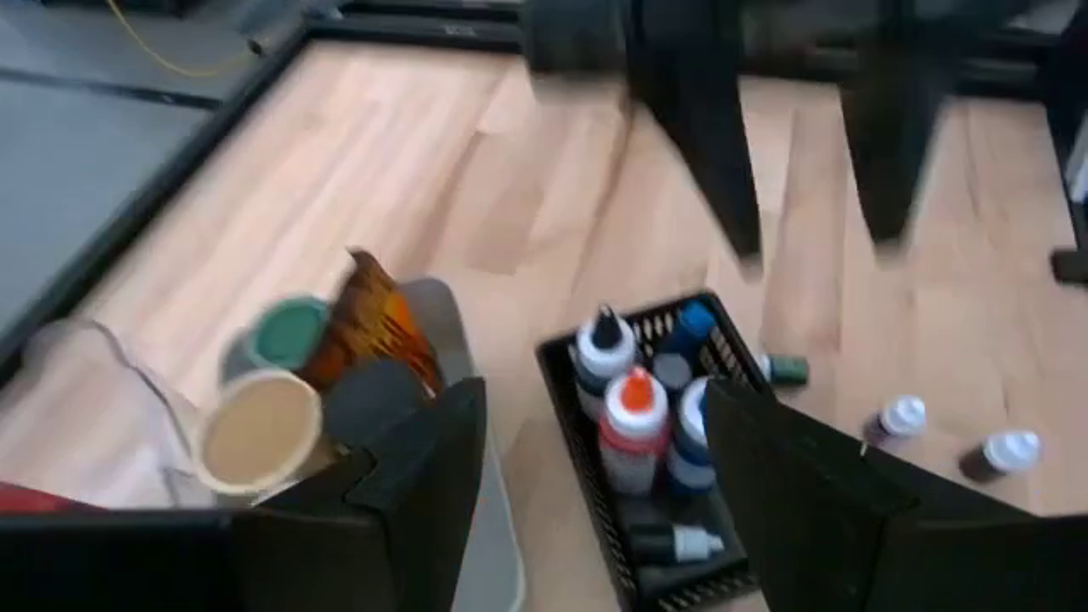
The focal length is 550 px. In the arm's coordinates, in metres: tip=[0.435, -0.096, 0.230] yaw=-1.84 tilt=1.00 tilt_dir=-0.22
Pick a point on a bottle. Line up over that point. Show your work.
Bottle: pixel (633, 439)
Going straight down, the gripper lands at: (599, 606)
Error right in the picture ~ 0.017 m
Error up in the picture ~ 0.054 m
Picture right, in the arm's axes = (cos(yaw), sin(yaw)) = (cos(-1.84), sin(-1.84)) = (-0.266, -0.964)
Picture up, in the arm's axes = (-sin(yaw), cos(yaw)) = (0.964, -0.266)
Move = error right * picture right + error up * picture up = 0.017 * (-0.266, -0.964) + 0.054 * (0.964, -0.266) = (0.048, -0.031) m
New position = tip + move = (0.435, -0.096) + (0.048, -0.031) = (0.483, -0.127) m
Distance to move = sqrt(0.048**2 + (-0.031)**2) = 0.057 m
Already lined up (within 0.02 m)? 0.057 >= 0.02, so no
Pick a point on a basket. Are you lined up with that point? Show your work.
Basket: pixel (726, 359)
Going straight down, the gripper lands at: (599, 606)
Error right in the picture ~ 0.081 m
Error up in the picture ~ 0.122 m
Picture right, in the arm's axes = (cos(yaw), sin(yaw)) = (cos(-1.84), sin(-1.84)) = (-0.266, -0.964)
Picture up, in the arm's axes = (-sin(yaw), cos(yaw)) = (0.964, -0.266)
Move = error right * picture right + error up * picture up = 0.081 * (-0.266, -0.964) + 0.122 * (0.964, -0.266) = (0.096, -0.111) m
New position = tip + move = (0.435, -0.096) + (0.096, -0.111) = (0.531, -0.207) m
Distance to move = sqrt(0.096**2 + (-0.111)**2) = 0.147 m
Lined up (within 0.02 m)? 0.147 >= 0.02, so no
